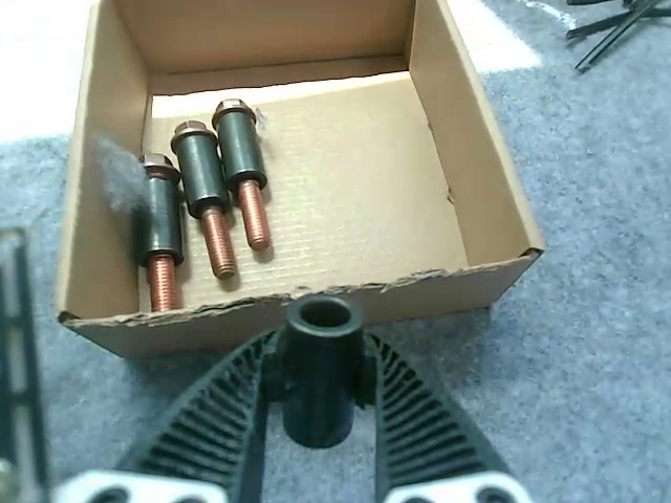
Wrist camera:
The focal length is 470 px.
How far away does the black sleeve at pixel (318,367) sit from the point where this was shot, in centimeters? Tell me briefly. It's about 10.8 centimeters away.
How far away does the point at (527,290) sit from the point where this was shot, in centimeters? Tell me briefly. It's about 20.4 centimeters away.
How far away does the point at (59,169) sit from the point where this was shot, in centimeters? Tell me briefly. It's about 22.1 centimeters away.
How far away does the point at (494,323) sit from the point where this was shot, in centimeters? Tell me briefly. It's about 19.7 centimeters away.
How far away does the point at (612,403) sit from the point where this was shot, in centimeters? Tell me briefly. It's about 18.4 centimeters away.
